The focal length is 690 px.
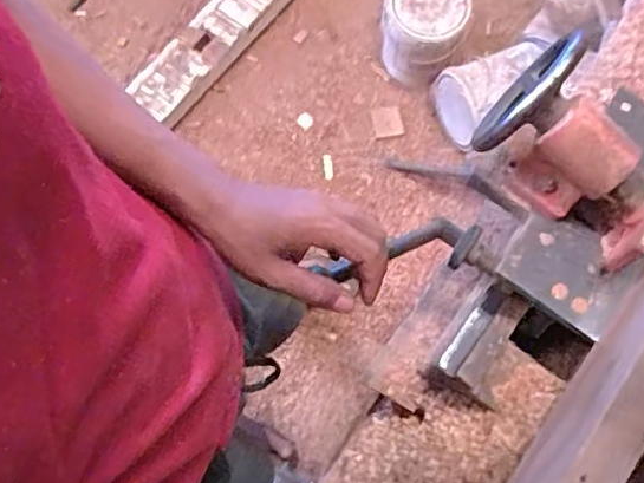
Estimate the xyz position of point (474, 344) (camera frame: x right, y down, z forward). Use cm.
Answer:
(13.7, 9.3, 60.5)

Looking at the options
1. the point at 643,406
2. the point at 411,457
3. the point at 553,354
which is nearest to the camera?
the point at 643,406

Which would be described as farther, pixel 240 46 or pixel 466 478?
pixel 240 46

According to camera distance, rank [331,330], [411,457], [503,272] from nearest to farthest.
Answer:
[503,272] < [411,457] < [331,330]

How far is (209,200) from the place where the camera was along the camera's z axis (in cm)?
47.9

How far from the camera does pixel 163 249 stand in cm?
40.8

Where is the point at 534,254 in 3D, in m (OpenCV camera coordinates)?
(0.179, 0.012, 0.570)

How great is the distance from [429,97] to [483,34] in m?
0.29

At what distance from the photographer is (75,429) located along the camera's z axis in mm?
306

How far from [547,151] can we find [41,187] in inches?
15.39

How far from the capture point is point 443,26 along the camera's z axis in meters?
1.58

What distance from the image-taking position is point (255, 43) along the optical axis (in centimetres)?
178.7

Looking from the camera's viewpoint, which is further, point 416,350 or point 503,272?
point 416,350

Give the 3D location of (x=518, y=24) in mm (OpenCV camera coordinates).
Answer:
(542, -591, 1920)

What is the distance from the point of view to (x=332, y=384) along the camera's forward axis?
1425mm

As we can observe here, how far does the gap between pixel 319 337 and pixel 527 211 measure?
98.5 centimetres

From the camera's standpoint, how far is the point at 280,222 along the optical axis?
1.553 ft

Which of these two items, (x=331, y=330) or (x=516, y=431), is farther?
(x=331, y=330)

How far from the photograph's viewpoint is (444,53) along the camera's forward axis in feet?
5.29

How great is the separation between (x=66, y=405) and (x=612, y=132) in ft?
1.40

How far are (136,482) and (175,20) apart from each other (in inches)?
67.14

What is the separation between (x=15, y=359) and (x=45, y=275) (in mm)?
37

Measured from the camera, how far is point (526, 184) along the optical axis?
579 millimetres
